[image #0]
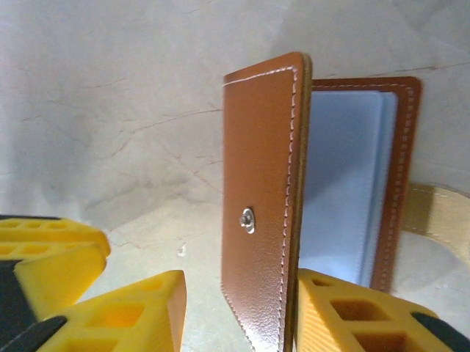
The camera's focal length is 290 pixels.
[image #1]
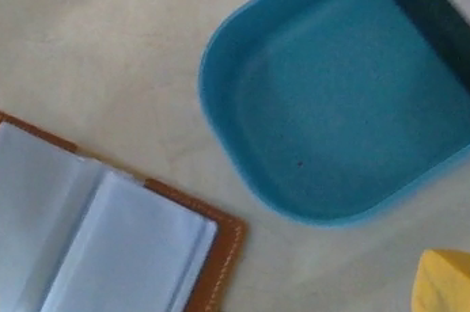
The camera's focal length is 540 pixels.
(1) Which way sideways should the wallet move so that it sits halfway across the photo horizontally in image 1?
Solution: Right
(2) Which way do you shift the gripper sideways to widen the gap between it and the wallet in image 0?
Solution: Left
